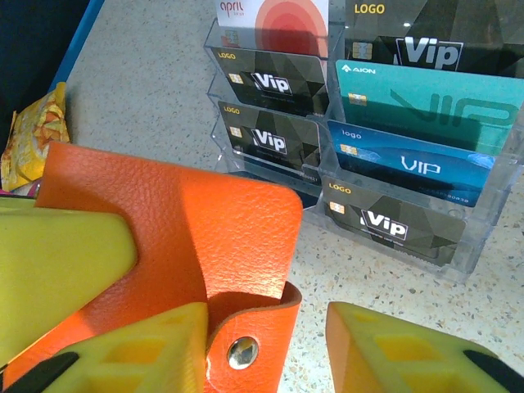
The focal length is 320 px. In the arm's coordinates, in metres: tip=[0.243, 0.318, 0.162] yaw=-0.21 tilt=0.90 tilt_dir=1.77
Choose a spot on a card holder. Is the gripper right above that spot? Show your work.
Card holder: pixel (176, 232)
Spot straight below the gripper: (267, 318)
Error right in the picture ≈ -0.016 m
Error up in the picture ≈ 0.022 m
Picture right, in the arm's axes = (cos(yaw), sin(yaw)) = (cos(-0.21), sin(-0.21)) = (0.978, -0.208)
Picture up, in the arm's axes = (-sin(yaw), cos(yaw)) = (0.208, 0.978)
Move = error right × picture right + error up × picture up = -0.016 × (0.978, -0.208) + 0.022 × (0.208, 0.978) = (-0.011, 0.025) m
Goal = tip + move = (0.243, 0.318) + (-0.011, 0.025) = (0.232, 0.343) m
Distance to move = √((-0.011)² + 0.025²) = 0.027 m
Lined up (within 0.02 m)? 0.027 ≥ 0.02, so no
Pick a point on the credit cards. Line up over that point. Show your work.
Credit cards: pixel (409, 160)
Spot straight below the gripper: (267, 318)
Error right in the picture ≈ 0.044 m
Error up in the picture ≈ 0.081 m
Picture right, in the arm's axes = (cos(yaw), sin(yaw)) = (cos(-0.21), sin(-0.21)) = (0.978, -0.208)
Picture up, in the arm's axes = (-sin(yaw), cos(yaw)) = (0.208, 0.978)
Move = error right × picture right + error up × picture up = 0.044 × (0.978, -0.208) + 0.081 × (0.208, 0.978) = (0.060, 0.070) m
Goal = tip + move = (0.243, 0.318) + (0.060, 0.070) = (0.303, 0.388) m
Distance to move = √(0.060² + 0.070²) = 0.092 m
Lined up to begin with (within 0.02 m)? 0.092 ≥ 0.02, so no
